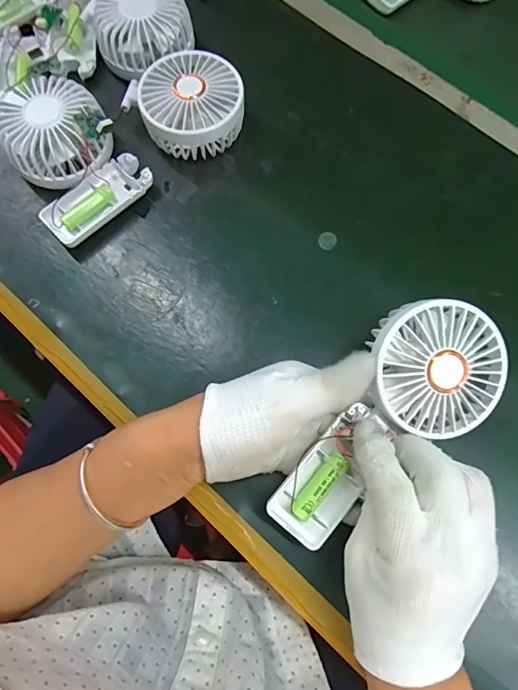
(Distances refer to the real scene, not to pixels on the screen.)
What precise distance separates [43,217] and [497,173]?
15.39 inches

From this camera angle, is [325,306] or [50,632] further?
[325,306]

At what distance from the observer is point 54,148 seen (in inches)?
13.94

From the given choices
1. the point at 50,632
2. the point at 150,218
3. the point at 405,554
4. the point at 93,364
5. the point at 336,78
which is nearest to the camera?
the point at 405,554

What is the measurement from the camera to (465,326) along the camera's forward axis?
0.274 m

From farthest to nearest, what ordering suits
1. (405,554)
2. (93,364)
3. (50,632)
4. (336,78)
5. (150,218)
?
1. (336,78)
2. (150,218)
3. (93,364)
4. (50,632)
5. (405,554)

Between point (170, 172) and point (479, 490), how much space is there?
34.6 cm

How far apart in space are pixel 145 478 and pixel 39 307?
175mm

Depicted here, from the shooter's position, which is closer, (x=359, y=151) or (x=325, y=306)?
(x=325, y=306)

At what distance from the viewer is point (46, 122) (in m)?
0.355

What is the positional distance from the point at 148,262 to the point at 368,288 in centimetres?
18.5

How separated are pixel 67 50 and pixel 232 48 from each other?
0.156 m

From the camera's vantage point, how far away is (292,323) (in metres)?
0.354

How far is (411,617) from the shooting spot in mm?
218

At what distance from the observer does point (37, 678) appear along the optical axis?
0.232 meters

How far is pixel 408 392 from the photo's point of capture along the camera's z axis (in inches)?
10.80

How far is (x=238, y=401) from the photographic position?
0.838 feet

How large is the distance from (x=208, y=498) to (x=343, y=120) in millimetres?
352

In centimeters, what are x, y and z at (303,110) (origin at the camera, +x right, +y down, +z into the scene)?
(4.2, -22.0, 41.0)

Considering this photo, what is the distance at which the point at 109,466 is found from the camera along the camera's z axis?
271 millimetres

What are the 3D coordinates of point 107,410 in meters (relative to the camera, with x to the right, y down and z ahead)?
(-0.115, 0.050, 0.332)

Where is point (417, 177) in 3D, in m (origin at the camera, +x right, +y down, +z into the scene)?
(0.141, -0.148, 0.387)
